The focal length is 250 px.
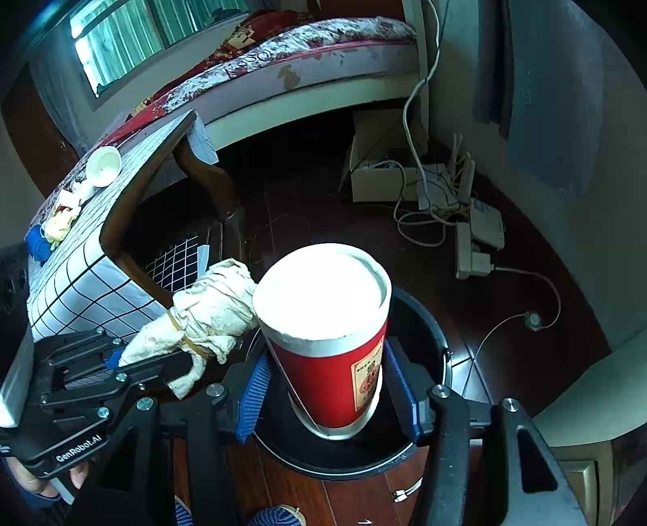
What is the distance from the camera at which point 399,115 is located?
70.6 centimetres

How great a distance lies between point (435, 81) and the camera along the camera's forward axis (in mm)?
577

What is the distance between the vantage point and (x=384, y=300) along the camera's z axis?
80 mm

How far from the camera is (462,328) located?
46.7cm

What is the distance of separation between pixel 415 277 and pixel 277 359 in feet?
1.73

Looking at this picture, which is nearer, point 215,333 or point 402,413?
point 402,413

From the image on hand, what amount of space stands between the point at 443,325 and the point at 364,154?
663 mm

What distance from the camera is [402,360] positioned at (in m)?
0.09

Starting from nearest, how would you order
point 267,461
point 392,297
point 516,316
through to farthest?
point 392,297 < point 267,461 < point 516,316

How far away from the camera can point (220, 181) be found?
2.031 ft

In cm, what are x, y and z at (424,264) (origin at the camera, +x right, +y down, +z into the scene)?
(24.3, -3.5, 57.6)

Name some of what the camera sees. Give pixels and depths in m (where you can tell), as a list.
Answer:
- white cup (103, 166)
- red paper cup (324, 291): 0.089 m
- grid-cloth table (73, 283)
- bin (441, 348): 0.235 m
- cardboard box (376, 182): 0.663 m

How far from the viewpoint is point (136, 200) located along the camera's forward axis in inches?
8.57

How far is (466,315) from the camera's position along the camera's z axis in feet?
1.57

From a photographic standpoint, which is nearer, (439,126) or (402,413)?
(402,413)

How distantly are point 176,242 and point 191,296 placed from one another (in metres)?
0.72

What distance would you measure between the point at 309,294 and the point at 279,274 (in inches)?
0.66

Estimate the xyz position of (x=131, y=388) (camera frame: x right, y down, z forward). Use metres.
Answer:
(-0.100, 0.056, 0.089)
